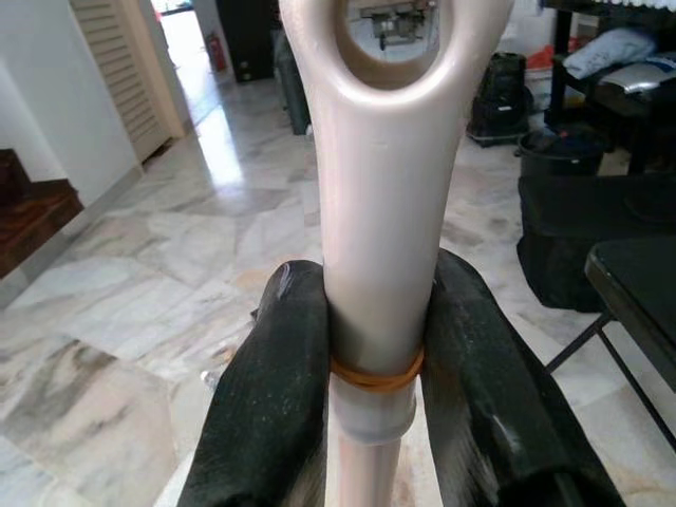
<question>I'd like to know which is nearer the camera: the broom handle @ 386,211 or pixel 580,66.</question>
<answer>broom handle @ 386,211</answer>
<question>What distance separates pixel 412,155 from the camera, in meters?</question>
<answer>0.061</answer>
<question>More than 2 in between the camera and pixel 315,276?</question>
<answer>yes</answer>
